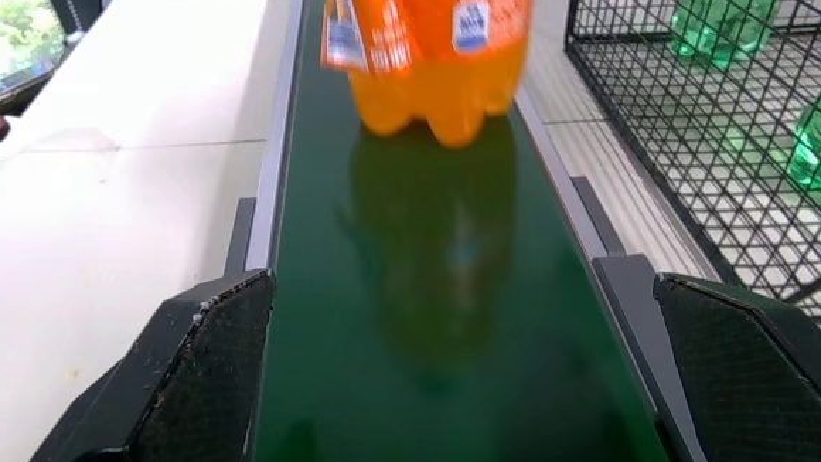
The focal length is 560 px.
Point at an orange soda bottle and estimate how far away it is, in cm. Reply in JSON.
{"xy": [429, 7], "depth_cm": 16.3}
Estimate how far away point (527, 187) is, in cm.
18.5
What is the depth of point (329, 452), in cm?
11.6
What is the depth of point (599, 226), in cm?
17.6
